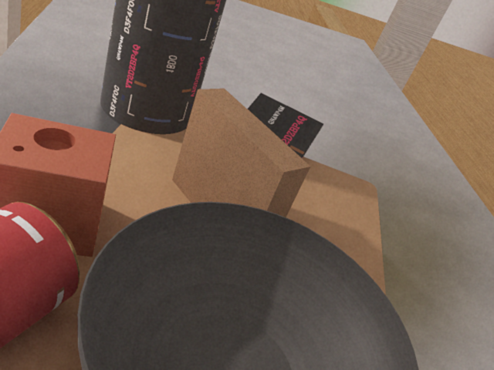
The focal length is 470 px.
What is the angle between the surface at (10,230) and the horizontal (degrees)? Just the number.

3

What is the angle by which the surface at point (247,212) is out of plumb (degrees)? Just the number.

5

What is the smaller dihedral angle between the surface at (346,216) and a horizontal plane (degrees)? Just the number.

0

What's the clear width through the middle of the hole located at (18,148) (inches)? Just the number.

0.3

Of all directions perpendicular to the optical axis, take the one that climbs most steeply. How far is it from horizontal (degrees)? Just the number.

56

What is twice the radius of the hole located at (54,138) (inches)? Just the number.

1.2

